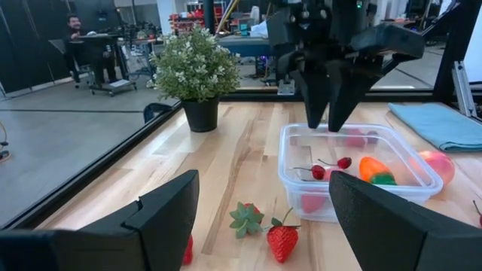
closer to the fingers: the potted plant near (196, 74) or the strawberry near (248, 217) -> The strawberry.
